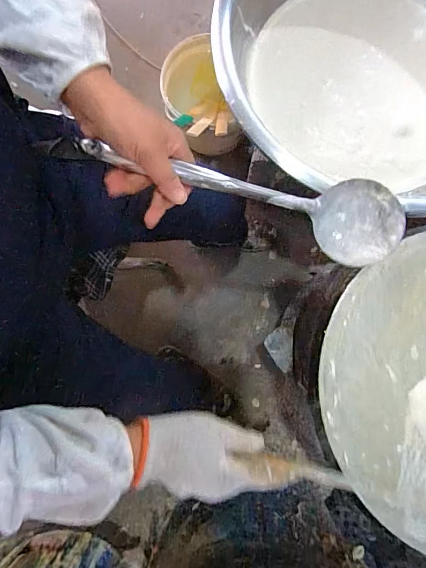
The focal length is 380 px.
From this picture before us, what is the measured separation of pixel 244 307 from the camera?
1165 mm

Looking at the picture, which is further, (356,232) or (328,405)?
(328,405)

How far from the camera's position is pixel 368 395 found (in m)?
0.472

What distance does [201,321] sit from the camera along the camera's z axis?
116.9 cm

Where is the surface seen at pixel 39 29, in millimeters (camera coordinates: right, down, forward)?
(-144, -213, 293)

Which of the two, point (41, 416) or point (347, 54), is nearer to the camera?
point (41, 416)

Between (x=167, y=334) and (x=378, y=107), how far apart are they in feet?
2.678

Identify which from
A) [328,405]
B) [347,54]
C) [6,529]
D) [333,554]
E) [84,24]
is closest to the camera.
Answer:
[84,24]

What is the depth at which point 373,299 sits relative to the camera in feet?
1.573

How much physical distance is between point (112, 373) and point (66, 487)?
26.4 cm

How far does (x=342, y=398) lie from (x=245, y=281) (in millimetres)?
706

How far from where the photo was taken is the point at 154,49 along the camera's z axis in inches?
47.56

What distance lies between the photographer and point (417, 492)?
0.473 m

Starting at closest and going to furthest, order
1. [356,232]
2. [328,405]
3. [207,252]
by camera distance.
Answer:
1. [356,232]
2. [328,405]
3. [207,252]

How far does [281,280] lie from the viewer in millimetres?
1145

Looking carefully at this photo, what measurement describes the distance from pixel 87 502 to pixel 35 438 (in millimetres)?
75

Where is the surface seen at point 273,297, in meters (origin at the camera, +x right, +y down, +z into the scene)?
(0.184, 0.026, 1.151)

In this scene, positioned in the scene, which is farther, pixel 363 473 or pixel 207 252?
pixel 207 252

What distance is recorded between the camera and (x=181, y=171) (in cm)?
36.9

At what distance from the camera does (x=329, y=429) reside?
1.559 ft

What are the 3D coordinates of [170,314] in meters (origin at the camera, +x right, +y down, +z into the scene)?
(-0.122, 0.074, 1.158)

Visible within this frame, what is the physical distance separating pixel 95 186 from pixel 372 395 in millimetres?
457

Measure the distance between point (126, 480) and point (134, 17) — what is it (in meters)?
1.477
